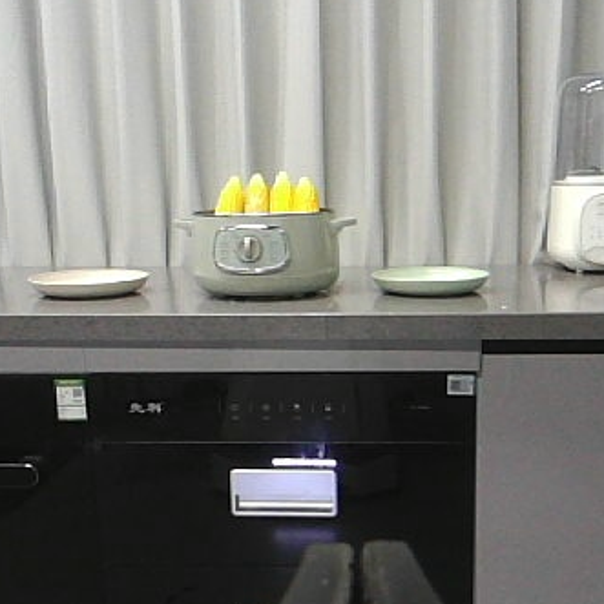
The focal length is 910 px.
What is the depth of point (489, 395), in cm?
133.6
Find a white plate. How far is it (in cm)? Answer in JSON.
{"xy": [64, 283], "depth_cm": 150.1}
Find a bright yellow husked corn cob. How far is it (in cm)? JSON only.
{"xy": [232, 201], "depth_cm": 153.6}
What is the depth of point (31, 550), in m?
1.437
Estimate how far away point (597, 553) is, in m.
1.394
